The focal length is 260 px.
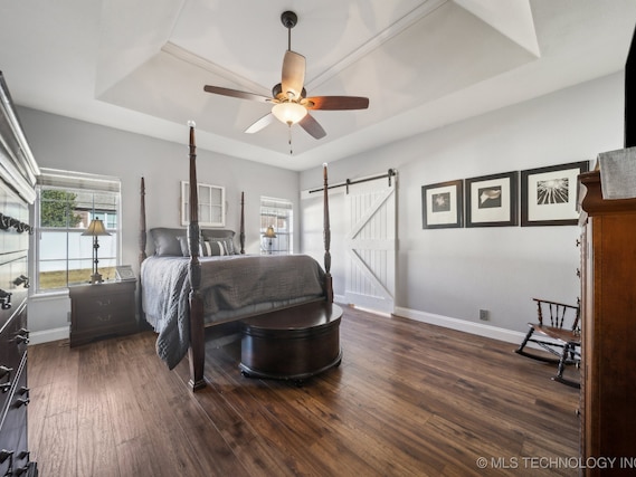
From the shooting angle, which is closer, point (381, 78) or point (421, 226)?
point (381, 78)

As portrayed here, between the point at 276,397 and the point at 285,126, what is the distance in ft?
11.7

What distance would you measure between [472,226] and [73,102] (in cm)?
488

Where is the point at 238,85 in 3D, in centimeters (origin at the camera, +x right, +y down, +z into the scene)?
(-89, -172, 297)

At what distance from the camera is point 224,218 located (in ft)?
15.4

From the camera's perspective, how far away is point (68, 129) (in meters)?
3.30

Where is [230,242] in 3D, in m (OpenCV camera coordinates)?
(-1.38, 0.07, 4.22)

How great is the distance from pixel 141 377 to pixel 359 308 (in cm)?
319

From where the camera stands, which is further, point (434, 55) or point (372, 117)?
point (372, 117)

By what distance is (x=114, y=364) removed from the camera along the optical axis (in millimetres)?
2542

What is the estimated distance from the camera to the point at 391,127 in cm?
363

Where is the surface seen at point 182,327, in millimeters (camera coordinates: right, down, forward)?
(-1076, 714, 2122)

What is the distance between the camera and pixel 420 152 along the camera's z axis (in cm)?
380

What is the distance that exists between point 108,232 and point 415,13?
4.14 meters

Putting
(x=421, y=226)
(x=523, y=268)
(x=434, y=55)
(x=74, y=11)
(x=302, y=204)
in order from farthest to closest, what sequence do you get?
(x=302, y=204), (x=421, y=226), (x=523, y=268), (x=434, y=55), (x=74, y=11)

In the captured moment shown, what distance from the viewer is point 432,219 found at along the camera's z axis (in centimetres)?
368

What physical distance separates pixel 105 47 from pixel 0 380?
261cm

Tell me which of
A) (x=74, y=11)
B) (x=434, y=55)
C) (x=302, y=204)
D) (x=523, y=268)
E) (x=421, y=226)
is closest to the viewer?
(x=74, y=11)

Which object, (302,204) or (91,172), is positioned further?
(302,204)

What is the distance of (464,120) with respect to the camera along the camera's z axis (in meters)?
3.36

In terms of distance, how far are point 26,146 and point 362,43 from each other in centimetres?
253

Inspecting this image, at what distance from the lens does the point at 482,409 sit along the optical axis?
184 centimetres

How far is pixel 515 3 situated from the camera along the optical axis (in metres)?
1.79
